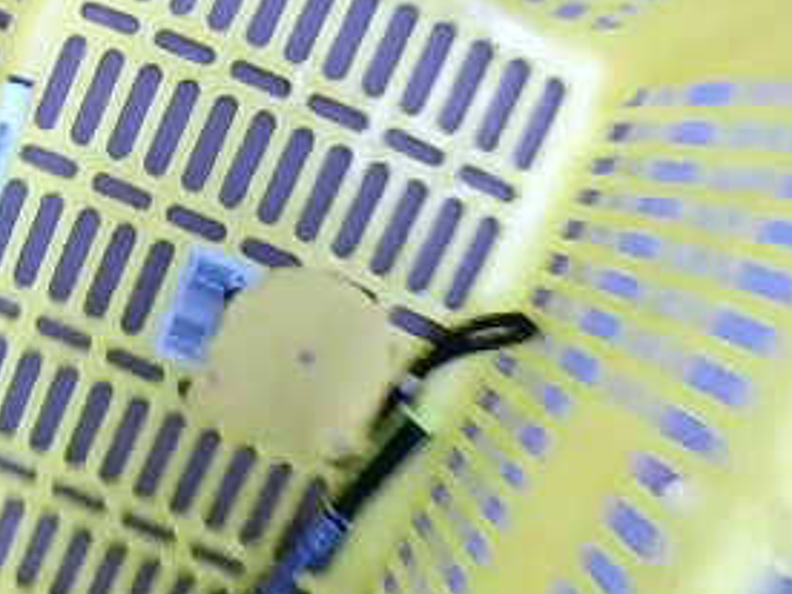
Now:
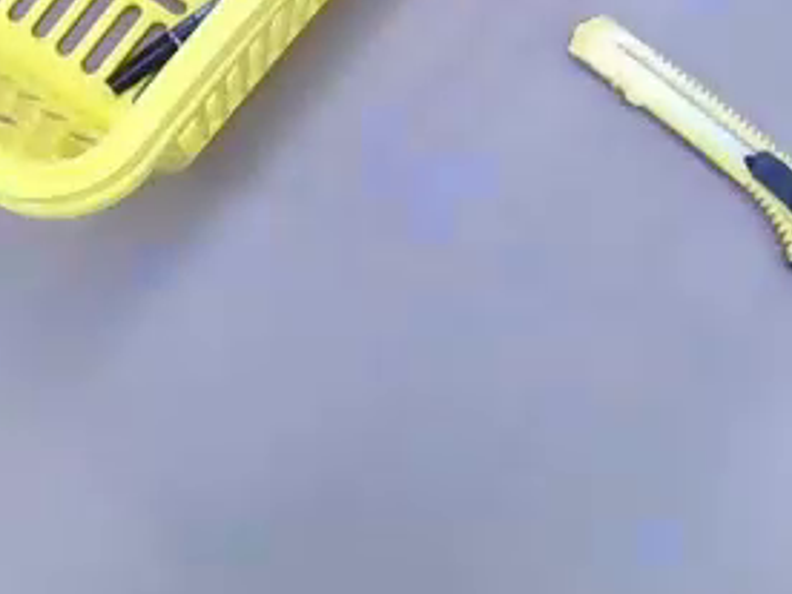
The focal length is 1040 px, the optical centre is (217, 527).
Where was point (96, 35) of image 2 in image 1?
out of view
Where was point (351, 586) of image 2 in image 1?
out of view
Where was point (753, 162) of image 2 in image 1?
out of view
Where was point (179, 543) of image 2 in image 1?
out of view
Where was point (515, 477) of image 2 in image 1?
out of view
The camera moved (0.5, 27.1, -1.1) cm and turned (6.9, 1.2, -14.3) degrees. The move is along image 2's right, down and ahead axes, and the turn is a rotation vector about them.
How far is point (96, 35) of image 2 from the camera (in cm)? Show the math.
Same point in image 1: out of view, so can't triangulate
Depth by eye ≈ 39.1 cm
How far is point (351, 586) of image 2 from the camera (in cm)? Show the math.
Same point in image 1: out of view, so can't triangulate
Depth by eye ≈ 42.1 cm
